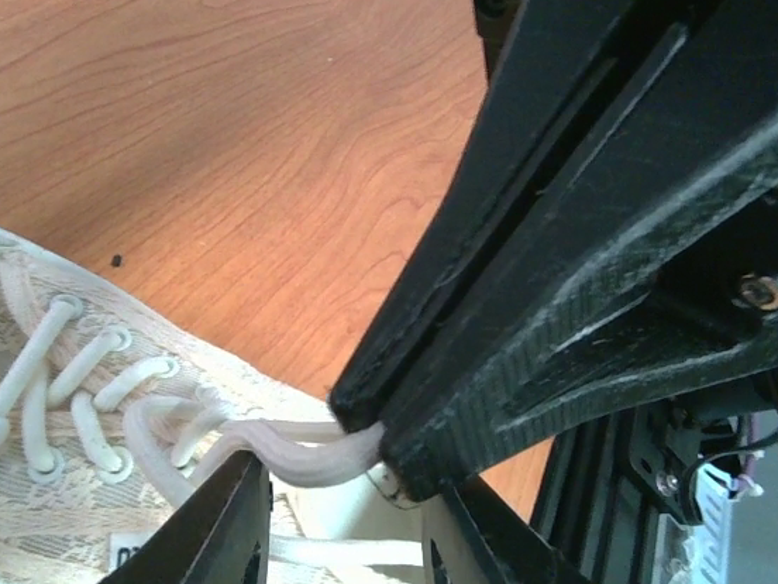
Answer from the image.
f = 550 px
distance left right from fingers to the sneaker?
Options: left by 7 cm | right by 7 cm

left by 7 cm

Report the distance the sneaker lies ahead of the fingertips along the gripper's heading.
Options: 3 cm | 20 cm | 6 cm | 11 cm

3 cm

